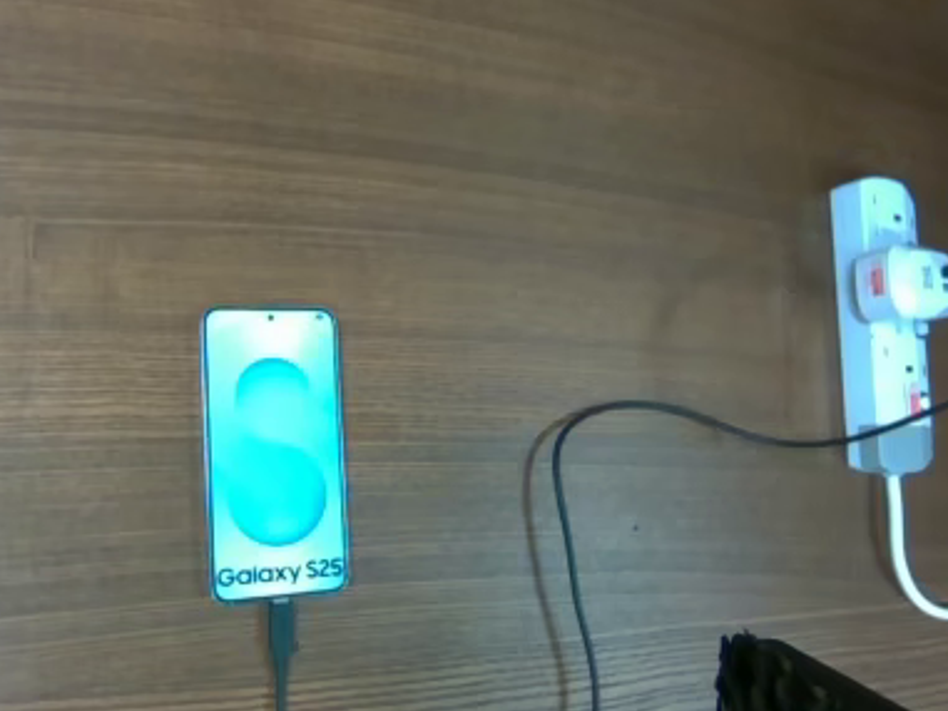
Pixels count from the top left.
how big is the phone lengthwise
=> roughly 14.4 cm
Does the phone measure less than 4.5 cm from side to side? Reply YES or NO.
=> NO
From this vantage point, how far off is the phone?
=> roughly 41.3 cm
